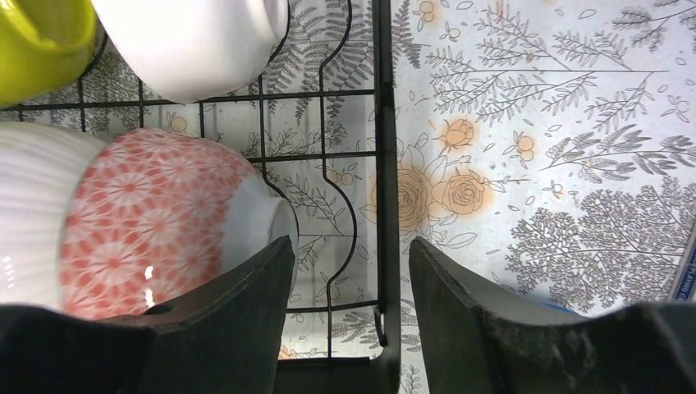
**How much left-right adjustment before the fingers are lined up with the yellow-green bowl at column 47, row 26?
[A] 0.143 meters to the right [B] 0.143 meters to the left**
B

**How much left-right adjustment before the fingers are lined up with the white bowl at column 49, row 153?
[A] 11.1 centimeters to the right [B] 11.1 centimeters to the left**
B

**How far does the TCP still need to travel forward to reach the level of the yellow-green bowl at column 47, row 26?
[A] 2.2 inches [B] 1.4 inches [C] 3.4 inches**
C

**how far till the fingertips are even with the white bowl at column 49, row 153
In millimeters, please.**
15 millimeters

